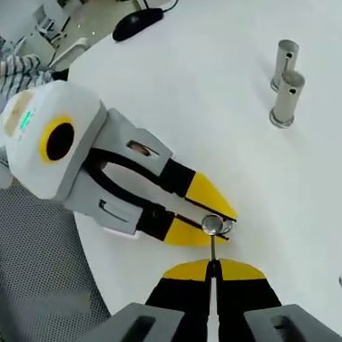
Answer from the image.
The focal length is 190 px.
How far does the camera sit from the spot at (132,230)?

Depth: 0.131 metres.

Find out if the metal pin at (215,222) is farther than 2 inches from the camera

Yes.

